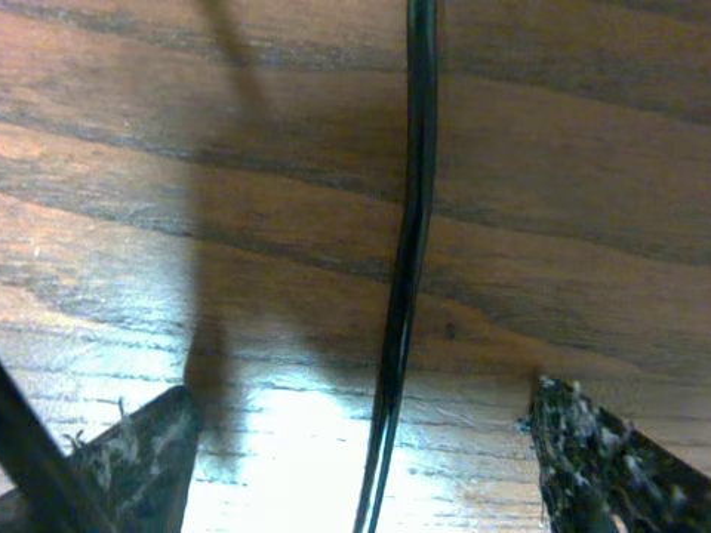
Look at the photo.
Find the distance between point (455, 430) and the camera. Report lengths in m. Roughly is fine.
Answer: about 0.10 meters
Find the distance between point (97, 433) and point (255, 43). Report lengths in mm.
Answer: about 83 millimeters
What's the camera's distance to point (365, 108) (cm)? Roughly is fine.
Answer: about 8 centimeters
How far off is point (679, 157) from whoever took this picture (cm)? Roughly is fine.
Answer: about 8 centimeters
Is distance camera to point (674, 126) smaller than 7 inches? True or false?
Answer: true
